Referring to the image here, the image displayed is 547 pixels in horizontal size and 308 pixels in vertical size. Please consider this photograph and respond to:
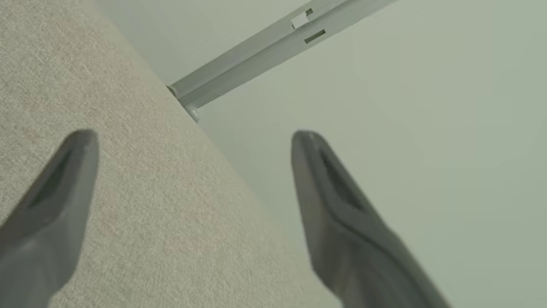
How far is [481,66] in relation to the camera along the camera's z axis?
32.79 inches

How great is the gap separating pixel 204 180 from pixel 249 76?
1.260 feet

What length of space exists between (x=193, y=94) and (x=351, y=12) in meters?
0.27

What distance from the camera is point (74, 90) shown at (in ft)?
0.97

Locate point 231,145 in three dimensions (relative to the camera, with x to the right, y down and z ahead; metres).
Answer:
(-0.074, -0.014, 0.855)

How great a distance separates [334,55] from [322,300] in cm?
38.8

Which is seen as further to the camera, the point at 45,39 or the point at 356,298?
the point at 45,39

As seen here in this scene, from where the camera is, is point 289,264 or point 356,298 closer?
point 356,298

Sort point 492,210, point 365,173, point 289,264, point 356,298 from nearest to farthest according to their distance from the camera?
point 356,298
point 289,264
point 365,173
point 492,210

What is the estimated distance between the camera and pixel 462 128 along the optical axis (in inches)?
35.51

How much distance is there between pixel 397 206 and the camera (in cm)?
99.6

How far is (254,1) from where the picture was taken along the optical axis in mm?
699

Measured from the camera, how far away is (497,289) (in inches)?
46.14

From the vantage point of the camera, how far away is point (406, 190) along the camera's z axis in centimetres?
97.4

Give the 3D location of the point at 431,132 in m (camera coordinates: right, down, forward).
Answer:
(0.269, -0.038, 0.901)

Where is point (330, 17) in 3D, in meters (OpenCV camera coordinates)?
(0.085, -0.206, 0.742)

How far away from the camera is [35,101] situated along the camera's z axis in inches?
10.27

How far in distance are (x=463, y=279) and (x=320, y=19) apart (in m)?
0.70

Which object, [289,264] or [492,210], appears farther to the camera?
[492,210]

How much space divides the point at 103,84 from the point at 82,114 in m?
0.05

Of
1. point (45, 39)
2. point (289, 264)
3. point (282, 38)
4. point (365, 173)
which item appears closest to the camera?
point (45, 39)

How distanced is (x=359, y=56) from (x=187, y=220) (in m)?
0.51

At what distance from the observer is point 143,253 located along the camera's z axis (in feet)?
0.98
